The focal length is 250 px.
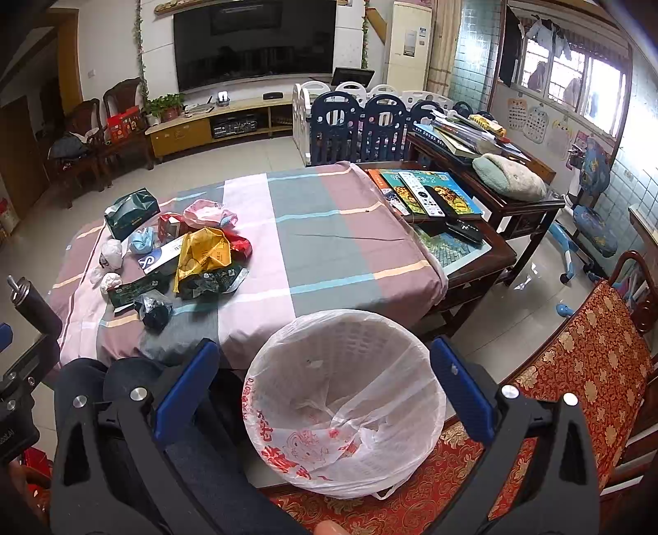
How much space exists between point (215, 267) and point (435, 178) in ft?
2.221

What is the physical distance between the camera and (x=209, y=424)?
0.299 m

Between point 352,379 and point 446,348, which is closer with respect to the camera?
point 446,348

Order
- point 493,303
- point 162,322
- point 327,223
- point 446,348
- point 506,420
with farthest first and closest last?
point 493,303 > point 327,223 > point 162,322 > point 446,348 > point 506,420

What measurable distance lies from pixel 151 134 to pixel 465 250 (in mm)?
2615

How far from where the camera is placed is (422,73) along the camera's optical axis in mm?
2012

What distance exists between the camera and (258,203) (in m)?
0.621

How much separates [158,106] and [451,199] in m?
2.567

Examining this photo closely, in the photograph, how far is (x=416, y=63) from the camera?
1934 mm

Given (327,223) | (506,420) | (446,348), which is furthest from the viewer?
(327,223)

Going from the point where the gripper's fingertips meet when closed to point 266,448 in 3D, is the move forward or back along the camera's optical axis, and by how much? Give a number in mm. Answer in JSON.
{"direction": "forward", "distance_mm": 124}

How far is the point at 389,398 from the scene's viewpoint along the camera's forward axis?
40.0 centimetres

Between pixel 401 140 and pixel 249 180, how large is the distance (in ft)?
5.003

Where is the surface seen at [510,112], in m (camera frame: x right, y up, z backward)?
(2.665, 2.231, -2.398)

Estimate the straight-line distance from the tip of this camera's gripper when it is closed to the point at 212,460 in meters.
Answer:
0.261

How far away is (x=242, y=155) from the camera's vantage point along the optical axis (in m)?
2.010

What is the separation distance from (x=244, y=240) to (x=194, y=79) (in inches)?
102.44

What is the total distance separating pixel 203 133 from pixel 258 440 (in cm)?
250.8

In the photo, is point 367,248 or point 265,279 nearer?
point 265,279

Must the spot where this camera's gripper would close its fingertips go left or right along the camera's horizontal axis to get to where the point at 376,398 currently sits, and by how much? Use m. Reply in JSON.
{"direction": "right", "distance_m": 0.094}

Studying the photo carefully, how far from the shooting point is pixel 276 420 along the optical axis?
34.0cm

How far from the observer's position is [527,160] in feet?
2.373

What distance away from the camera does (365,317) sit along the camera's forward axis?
39.2cm

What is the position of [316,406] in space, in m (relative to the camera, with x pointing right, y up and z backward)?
(-0.021, -0.295, -0.480)

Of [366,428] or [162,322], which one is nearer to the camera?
[162,322]

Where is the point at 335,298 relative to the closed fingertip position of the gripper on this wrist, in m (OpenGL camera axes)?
(0.015, -0.018, -0.301)

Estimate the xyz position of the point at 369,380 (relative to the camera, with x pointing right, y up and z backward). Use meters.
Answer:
(0.083, -0.214, -0.439)
